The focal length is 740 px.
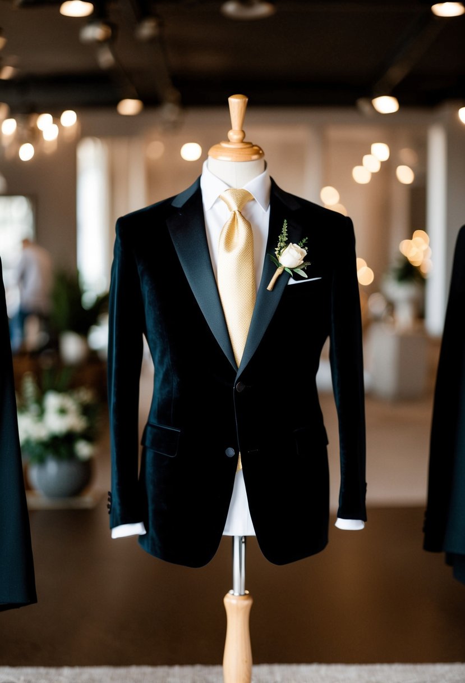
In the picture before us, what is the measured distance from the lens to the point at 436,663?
2.35 metres

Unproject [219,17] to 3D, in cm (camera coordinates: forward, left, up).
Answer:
(677, 12, 295)

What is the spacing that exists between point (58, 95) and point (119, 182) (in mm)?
2937

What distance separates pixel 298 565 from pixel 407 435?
3.55m

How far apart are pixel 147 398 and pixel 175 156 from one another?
166 inches

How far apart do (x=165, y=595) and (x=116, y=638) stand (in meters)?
0.39

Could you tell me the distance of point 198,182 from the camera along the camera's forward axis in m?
1.78

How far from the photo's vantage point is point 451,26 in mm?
7055

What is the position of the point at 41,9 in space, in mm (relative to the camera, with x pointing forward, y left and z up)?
(6445, 1662, 2882)

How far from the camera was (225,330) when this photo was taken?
167 centimetres

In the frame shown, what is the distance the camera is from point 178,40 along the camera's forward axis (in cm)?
753

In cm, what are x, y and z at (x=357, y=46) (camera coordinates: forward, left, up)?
(762, -128, 303)

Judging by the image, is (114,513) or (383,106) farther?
(383,106)

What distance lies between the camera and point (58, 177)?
10.1 metres

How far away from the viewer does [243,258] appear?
1676mm

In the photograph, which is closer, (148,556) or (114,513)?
(114,513)

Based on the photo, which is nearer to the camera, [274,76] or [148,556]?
[148,556]

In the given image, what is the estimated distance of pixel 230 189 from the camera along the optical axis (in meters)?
1.72

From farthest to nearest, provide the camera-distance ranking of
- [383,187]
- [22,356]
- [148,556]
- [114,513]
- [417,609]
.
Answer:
[383,187]
[22,356]
[148,556]
[417,609]
[114,513]

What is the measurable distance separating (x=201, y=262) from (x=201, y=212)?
137 mm

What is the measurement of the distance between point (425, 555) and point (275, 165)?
7.80 metres

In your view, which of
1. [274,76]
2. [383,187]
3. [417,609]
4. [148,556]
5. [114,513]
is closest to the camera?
[114,513]

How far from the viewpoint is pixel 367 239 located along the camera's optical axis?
1053 cm
